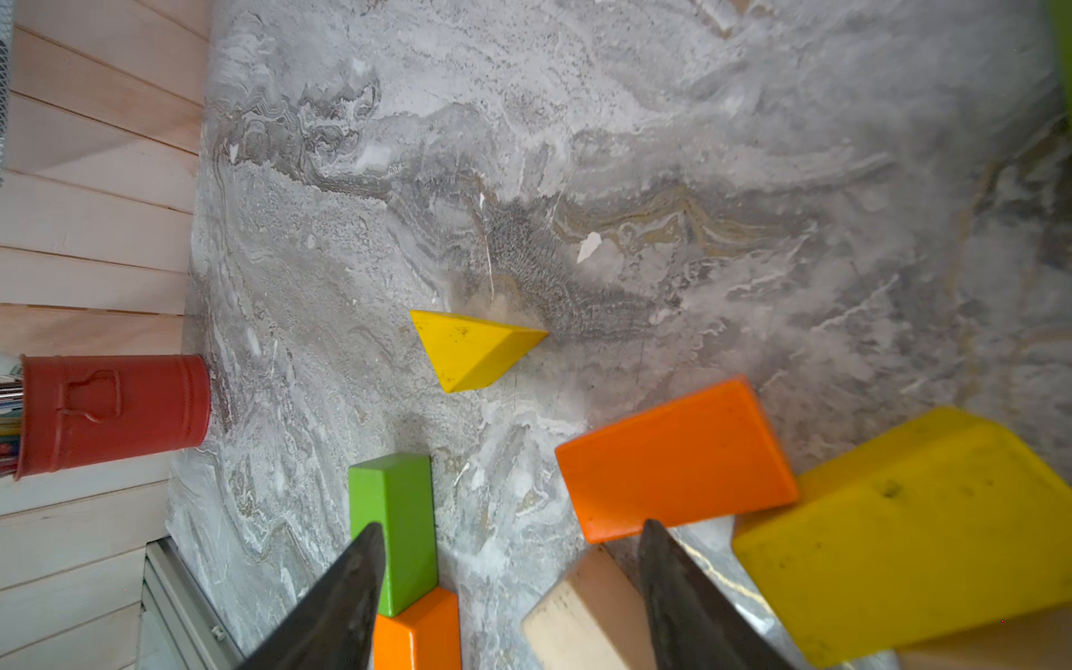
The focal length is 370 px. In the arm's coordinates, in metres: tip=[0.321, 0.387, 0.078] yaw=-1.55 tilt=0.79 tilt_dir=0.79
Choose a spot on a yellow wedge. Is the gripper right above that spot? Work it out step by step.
Yellow wedge: at (473, 348)
Where the gripper would land: (572, 505)
Gap right in the image ~ -0.041 m
Gap up in the image ~ 0.048 m
Image right, in the arm's axes = (cos(yaw), sin(yaw)) = (cos(-1.55), sin(-1.55)) = (0.021, -1.000)
Image up, in the arm's axes = (-sin(yaw), cos(yaw)) = (1.000, 0.021)
Move = gap right * image right + gap up * image up = -0.041 * (0.021, -1.000) + 0.048 * (1.000, 0.021) = (0.047, 0.042) m
New position = tip + move = (0.321, 0.387) + (0.047, 0.042) = (0.368, 0.429) m
Distance to move = sqrt(0.047**2 + 0.042**2) = 0.063 m
Lined up (within 0.02 m)? 0.063 >= 0.02, so no
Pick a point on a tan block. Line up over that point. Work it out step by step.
Tan block: at (580, 615)
Where the gripper would land: (572, 505)
Gap right in the image ~ 0.001 m
Gap up in the image ~ -0.032 m
Image right, in the arm's axes = (cos(yaw), sin(yaw)) = (cos(-1.55), sin(-1.55)) = (0.021, -1.000)
Image up, in the arm's axes = (-sin(yaw), cos(yaw)) = (1.000, 0.021)
Move = gap right * image right + gap up * image up = 0.001 * (0.021, -1.000) + (-0.032) * (1.000, 0.021) = (-0.032, -0.002) m
New position = tip + move = (0.321, 0.387) + (-0.032, -0.002) = (0.289, 0.385) m
Distance to move = sqrt((-0.032)**2 + (-0.002)**2) = 0.032 m
Lined up before the move (within 0.02 m)? 0.032 >= 0.02, so no
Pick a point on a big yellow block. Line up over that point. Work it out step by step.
Big yellow block: at (905, 533)
Where the gripper would land: (572, 505)
Gap right in the image ~ 0.076 m
Gap up in the image ~ 0.009 m, after correcting for the viewing angle (in raw pixels, the point is below the landing spot)
Image right, in the arm's axes = (cos(yaw), sin(yaw)) = (cos(-1.55), sin(-1.55)) = (0.021, -1.000)
Image up, in the arm's axes = (-sin(yaw), cos(yaw)) = (1.000, 0.021)
Move = gap right * image right + gap up * image up = 0.076 * (0.021, -1.000) + 0.009 * (1.000, 0.021) = (0.011, -0.076) m
New position = tip + move = (0.321, 0.387) + (0.011, -0.076) = (0.332, 0.311) m
Distance to move = sqrt(0.011**2 + (-0.076)**2) = 0.077 m
Lined up before the move (within 0.02 m)? 0.077 >= 0.02, so no
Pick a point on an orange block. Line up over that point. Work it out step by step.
Orange block: at (676, 458)
Where the gripper would land: (572, 505)
Gap right in the image ~ 0.031 m
Gap up in the image ~ 0.018 m
Image right, in the arm's axes = (cos(yaw), sin(yaw)) = (cos(-1.55), sin(-1.55)) = (0.021, -1.000)
Image up, in the arm's axes = (-sin(yaw), cos(yaw)) = (1.000, 0.021)
Move = gap right * image right + gap up * image up = 0.031 * (0.021, -1.000) + 0.018 * (1.000, 0.021) = (0.019, -0.031) m
New position = tip + move = (0.321, 0.387) + (0.019, -0.031) = (0.340, 0.356) m
Distance to move = sqrt(0.019**2 + (-0.031)**2) = 0.036 m
Lined up before the move (within 0.02 m)? 0.036 >= 0.02, so no
